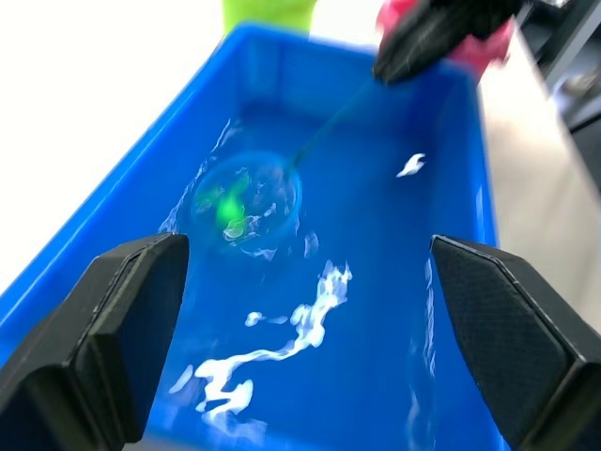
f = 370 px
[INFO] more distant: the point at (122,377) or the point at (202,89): the point at (202,89)
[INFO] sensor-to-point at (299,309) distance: 21.2 cm
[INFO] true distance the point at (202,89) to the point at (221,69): 3.1 cm
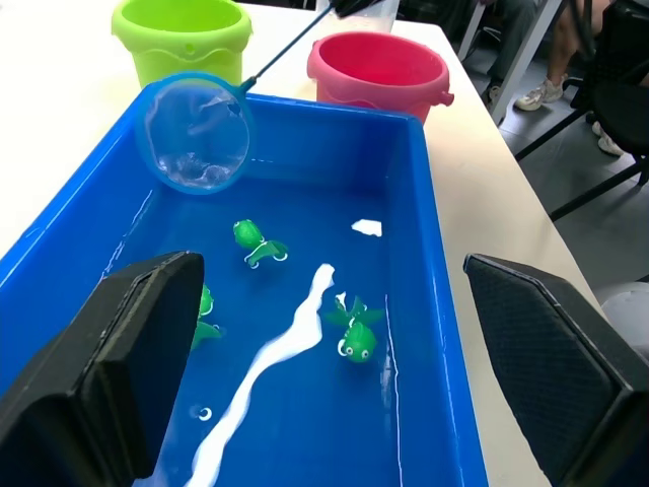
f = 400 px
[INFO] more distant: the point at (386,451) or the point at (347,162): the point at (347,162)
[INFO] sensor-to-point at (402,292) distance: 21.4 cm
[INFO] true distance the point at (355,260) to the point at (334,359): 7.3 cm
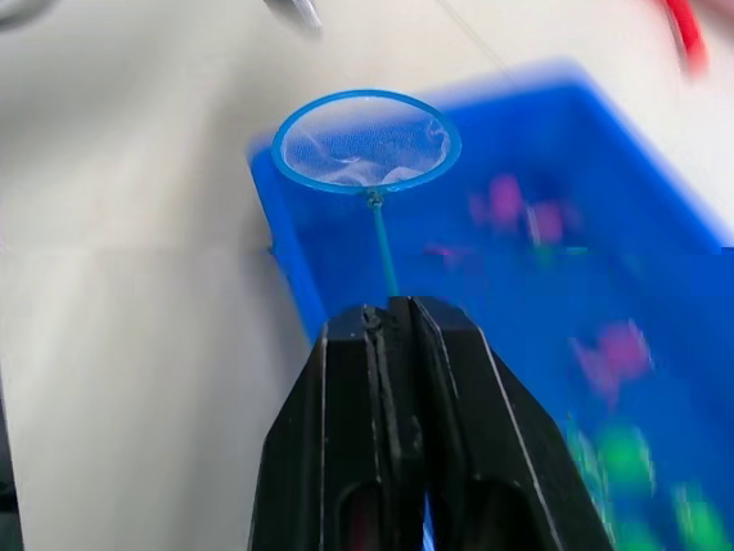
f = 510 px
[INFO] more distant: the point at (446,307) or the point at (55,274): the point at (55,274)
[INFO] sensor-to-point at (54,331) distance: 28.9 cm
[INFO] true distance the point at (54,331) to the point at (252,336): 11.7 cm
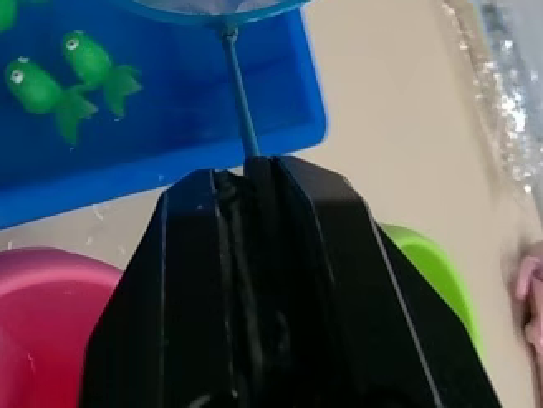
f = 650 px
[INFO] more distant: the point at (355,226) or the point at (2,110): the point at (2,110)
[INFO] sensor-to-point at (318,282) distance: 6.7 cm
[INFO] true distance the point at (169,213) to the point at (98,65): 19.0 cm
